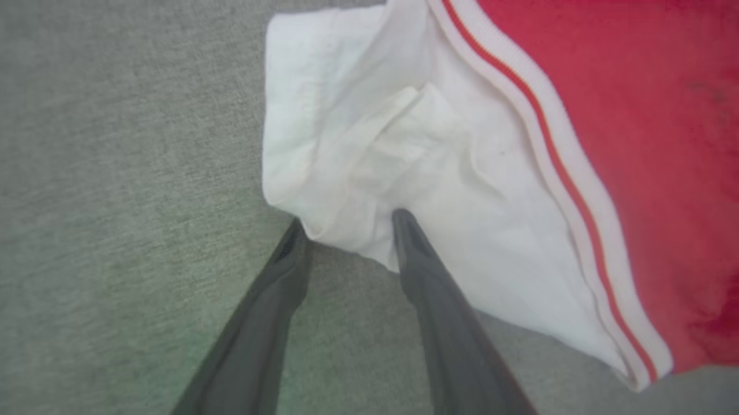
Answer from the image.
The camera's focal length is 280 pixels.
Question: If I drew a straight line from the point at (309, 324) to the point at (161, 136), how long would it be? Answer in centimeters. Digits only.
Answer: 8.0

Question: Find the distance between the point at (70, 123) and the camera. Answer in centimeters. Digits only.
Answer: 9.1

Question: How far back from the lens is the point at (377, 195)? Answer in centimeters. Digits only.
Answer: 9.4

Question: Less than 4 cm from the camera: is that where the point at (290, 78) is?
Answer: no

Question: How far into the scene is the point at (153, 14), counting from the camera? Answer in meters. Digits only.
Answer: 0.095

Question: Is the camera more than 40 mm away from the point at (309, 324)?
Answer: yes

